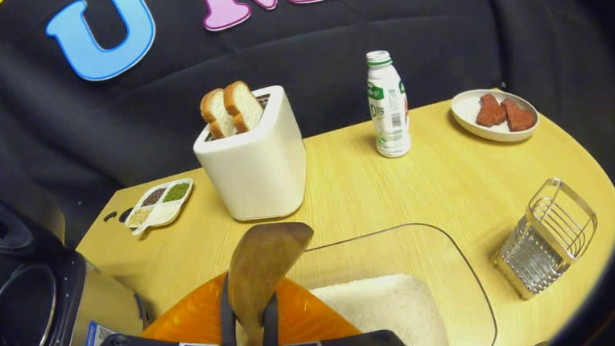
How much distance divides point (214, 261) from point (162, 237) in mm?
146

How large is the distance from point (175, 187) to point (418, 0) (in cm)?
84.0

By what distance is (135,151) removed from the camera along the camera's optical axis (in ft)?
1.957

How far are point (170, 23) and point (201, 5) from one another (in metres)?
0.090

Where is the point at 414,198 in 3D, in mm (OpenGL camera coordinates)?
(162, -43, -366)

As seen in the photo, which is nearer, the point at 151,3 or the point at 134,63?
the point at 151,3

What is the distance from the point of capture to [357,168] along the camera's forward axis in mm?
462

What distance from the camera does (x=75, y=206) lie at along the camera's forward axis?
55.5cm

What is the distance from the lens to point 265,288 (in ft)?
0.341

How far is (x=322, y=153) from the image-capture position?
1.749 ft

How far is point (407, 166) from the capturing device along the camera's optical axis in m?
0.427

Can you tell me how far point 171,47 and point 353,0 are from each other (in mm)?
466

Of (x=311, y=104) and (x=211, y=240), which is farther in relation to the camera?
(x=311, y=104)

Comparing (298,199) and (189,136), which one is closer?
(298,199)

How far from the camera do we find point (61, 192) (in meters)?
0.529

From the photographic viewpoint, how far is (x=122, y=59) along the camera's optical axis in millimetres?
459

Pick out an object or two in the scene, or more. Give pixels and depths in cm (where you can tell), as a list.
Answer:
- silver wire chopstick holder (546,236)
- brown wooden spoon (262,264): 10.6 cm
- dark round rice cooker (40,316)
- green cap (377,58): 35.1 cm
- pale wooden tabletop (374,195): 39.4 cm

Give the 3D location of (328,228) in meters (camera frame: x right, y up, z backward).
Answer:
(0.031, -0.089, -0.361)
